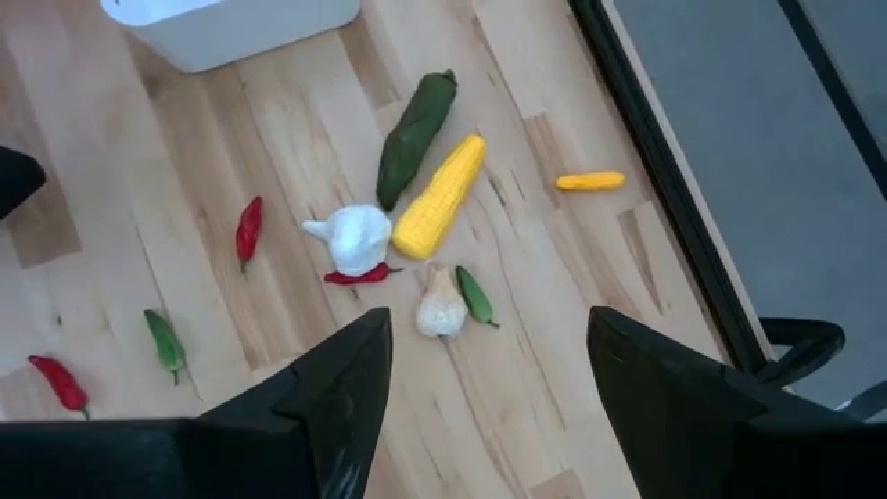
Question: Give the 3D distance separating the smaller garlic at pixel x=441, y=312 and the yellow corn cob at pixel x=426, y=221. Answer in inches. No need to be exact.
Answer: I'd say 3 inches.

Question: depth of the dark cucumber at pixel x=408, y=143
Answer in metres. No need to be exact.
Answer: Its depth is about 0.38 metres.

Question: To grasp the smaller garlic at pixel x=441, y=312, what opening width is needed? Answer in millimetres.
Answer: Around 38 millimetres, I'd say.

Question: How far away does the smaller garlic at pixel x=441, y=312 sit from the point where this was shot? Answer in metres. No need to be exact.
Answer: I'd estimate 0.36 metres.

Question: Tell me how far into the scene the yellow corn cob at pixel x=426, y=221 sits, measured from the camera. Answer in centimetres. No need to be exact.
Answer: 37 centimetres.

